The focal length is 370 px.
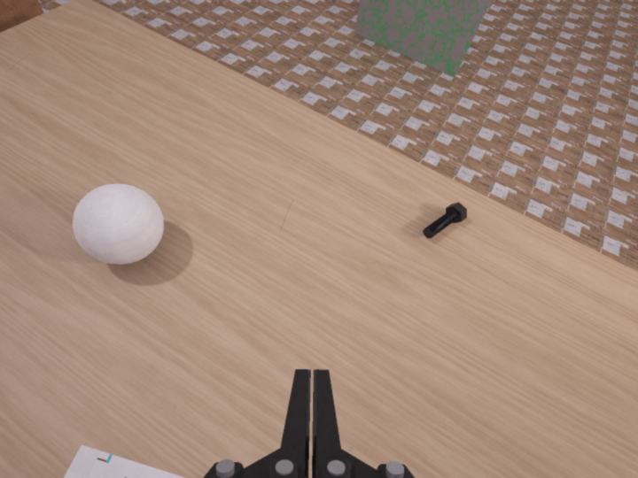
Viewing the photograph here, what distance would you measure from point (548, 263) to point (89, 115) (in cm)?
51.9

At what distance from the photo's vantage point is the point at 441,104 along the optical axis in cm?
197.9

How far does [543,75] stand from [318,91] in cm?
140.8

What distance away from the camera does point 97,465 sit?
250 mm

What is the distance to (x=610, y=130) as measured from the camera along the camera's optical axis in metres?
2.027

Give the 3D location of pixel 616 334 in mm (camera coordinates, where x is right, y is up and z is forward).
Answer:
(277, -89, 348)

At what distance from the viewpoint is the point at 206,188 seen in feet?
1.255

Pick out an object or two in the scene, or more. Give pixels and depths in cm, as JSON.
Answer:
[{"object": "ball", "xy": [118, 224], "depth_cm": 28.1}, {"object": "bolt", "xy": [449, 218], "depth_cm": 38.0}]

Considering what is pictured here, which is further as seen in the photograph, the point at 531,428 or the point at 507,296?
the point at 507,296

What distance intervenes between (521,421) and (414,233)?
185 millimetres

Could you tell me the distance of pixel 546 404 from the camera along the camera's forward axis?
306 millimetres

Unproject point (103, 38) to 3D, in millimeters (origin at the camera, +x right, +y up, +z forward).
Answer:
(-285, 265, 492)

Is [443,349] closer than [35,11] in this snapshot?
Yes

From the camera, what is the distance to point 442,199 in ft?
1.349

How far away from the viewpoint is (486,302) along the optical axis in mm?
350

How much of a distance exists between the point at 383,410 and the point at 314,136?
0.300 m

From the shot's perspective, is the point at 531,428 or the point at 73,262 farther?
the point at 73,262

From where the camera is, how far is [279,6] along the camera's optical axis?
2.310m
